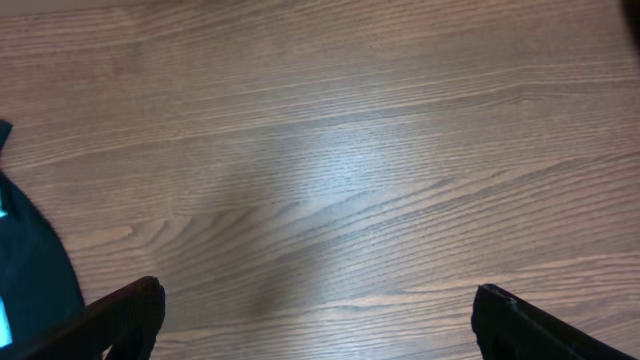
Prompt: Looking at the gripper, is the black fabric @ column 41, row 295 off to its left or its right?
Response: Left.

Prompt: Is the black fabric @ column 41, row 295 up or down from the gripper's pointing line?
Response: Down.

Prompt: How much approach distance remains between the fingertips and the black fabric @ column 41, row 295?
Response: Roughly 7.2 in.

